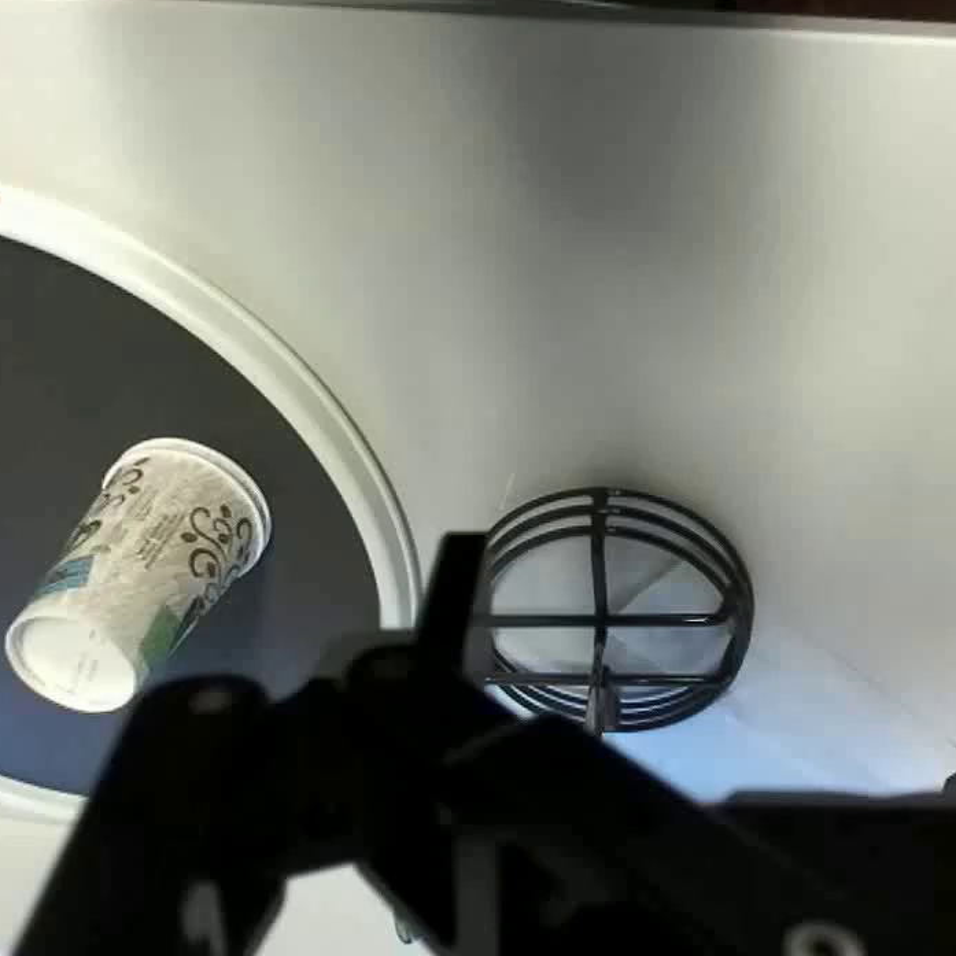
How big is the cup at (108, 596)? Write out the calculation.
Actual span ≈ 14.4 cm
Endpoints: (27, 686), (232, 461)
Apparent span = √((232 − 27)² + (686 − 461)²) = 304 px
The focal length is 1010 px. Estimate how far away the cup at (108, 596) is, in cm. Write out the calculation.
Depth = focal length × actual span / apparent span = 1010 × 14.4 / 304 = 47.8 cm
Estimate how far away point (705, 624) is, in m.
0.559
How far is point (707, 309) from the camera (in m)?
0.477
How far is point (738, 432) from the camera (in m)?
0.512
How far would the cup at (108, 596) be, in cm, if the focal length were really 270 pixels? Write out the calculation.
Depth = focal length × actual span / apparent span = 270 × 14.4 / 304 = 12.8 cm
